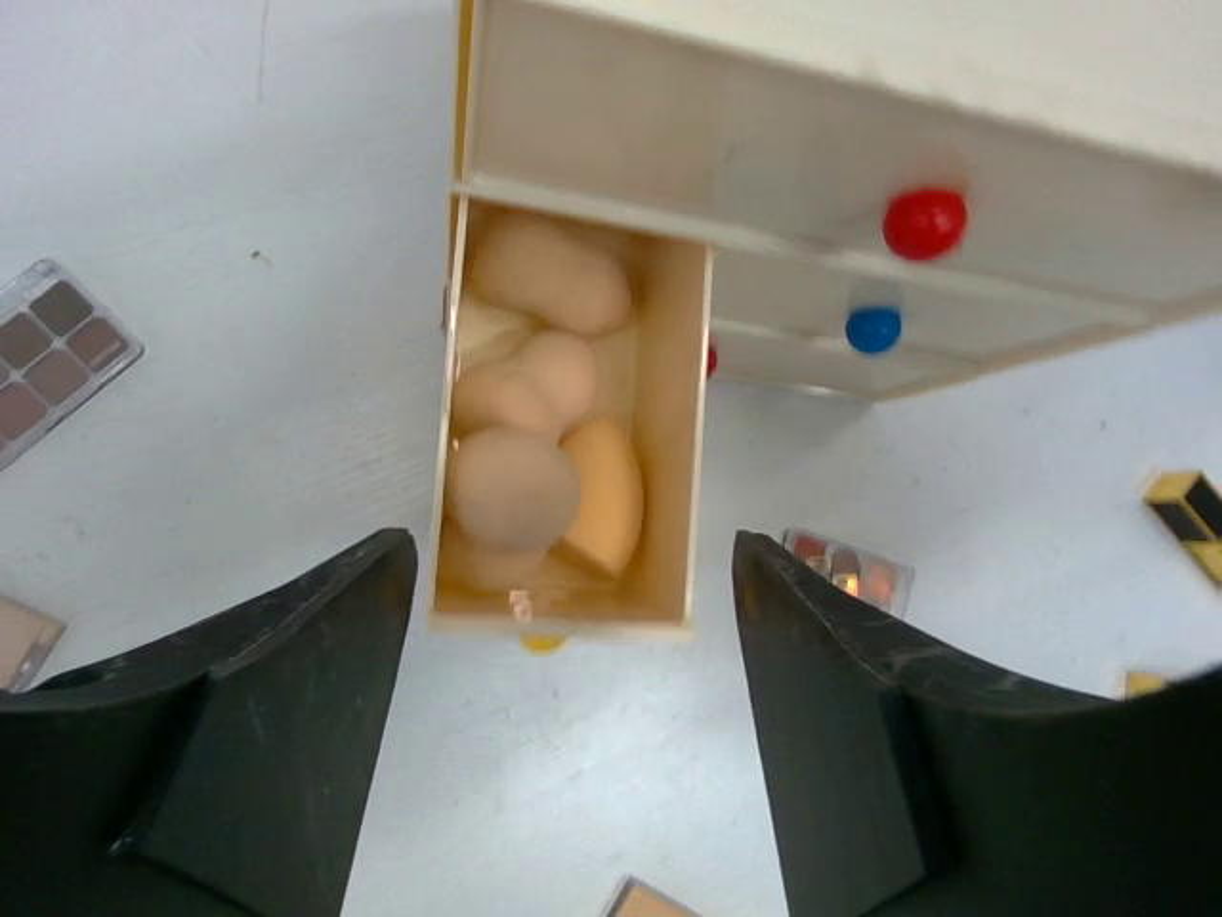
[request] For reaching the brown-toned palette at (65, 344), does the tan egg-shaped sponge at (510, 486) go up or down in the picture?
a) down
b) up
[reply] b
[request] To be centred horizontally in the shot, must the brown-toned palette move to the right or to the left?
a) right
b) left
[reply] a
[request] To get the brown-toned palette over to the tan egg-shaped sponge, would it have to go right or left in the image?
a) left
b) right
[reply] b
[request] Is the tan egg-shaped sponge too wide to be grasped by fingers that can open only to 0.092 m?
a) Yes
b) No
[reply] b
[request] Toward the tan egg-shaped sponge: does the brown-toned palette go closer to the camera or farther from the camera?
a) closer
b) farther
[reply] a
